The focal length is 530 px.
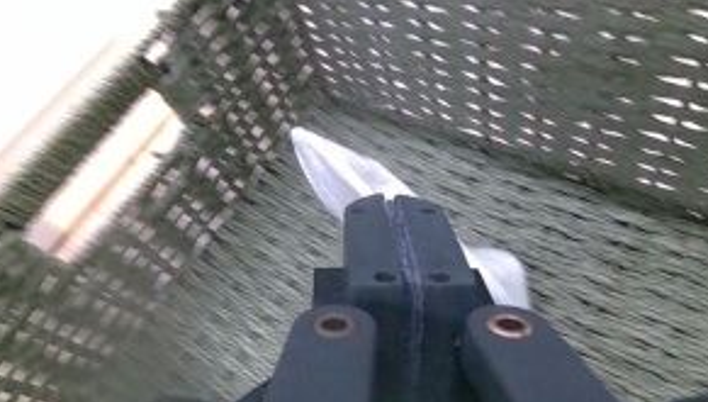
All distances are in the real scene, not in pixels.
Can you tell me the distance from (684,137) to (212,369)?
0.738 feet

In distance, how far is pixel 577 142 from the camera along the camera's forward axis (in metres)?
0.239

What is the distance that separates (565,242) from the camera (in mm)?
240

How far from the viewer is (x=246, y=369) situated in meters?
0.246

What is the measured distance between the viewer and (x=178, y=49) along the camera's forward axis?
22.5 cm

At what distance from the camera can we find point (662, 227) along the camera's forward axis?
23.1 centimetres

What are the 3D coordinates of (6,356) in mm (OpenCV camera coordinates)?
(-142, 64, 211)

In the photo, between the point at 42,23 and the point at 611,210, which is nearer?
the point at 611,210

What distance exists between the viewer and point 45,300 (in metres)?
0.216

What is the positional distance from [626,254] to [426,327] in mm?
181

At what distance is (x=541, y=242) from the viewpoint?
0.795ft

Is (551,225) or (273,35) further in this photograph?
(273,35)

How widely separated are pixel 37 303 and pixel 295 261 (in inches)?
4.56

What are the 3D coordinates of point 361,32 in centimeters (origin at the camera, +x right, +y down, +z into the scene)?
(0.3, -8.3, 26.3)

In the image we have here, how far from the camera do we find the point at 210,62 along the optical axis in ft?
0.793

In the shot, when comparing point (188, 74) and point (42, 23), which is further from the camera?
point (42, 23)

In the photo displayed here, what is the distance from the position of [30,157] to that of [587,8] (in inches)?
8.15

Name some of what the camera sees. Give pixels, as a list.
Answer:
- pale beige cloth [344, 176]
